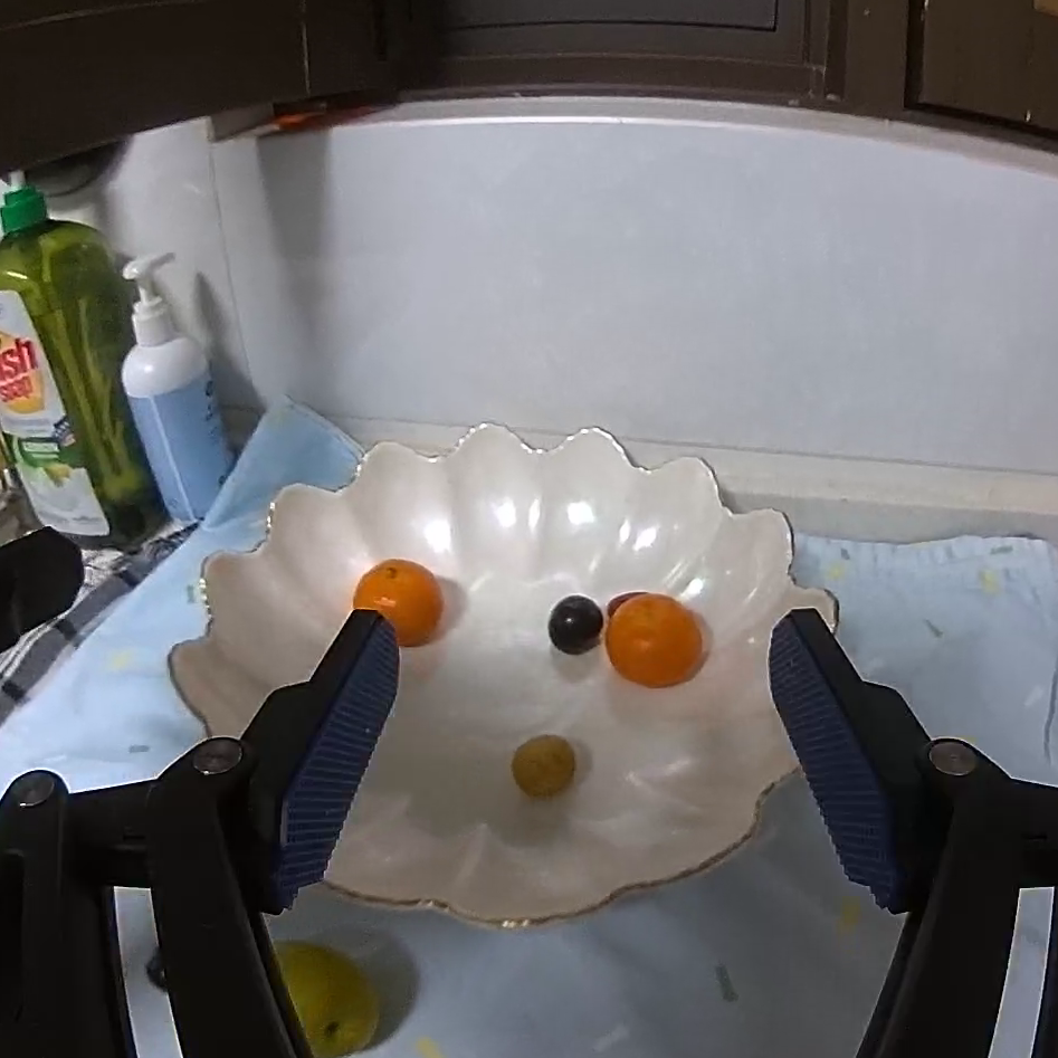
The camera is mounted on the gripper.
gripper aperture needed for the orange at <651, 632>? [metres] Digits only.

0.05

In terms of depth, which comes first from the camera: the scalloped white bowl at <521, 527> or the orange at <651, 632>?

orange

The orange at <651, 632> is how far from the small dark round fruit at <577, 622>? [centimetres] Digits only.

4

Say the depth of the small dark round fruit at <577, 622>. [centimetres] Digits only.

33

